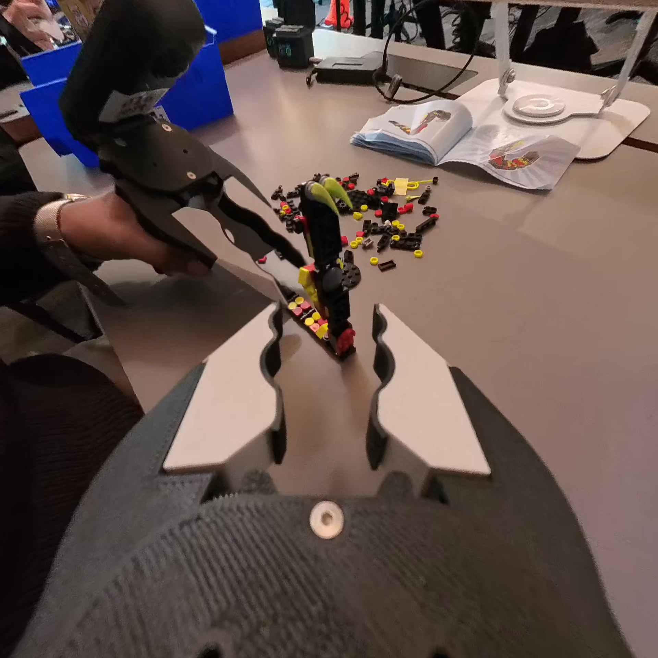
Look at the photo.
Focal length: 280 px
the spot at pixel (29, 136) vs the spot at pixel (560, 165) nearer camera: spot at pixel (560, 165)
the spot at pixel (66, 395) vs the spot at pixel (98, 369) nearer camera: spot at pixel (66, 395)
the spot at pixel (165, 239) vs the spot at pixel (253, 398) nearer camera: spot at pixel (253, 398)
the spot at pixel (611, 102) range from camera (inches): 13.7
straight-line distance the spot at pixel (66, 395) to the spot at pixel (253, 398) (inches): 11.1
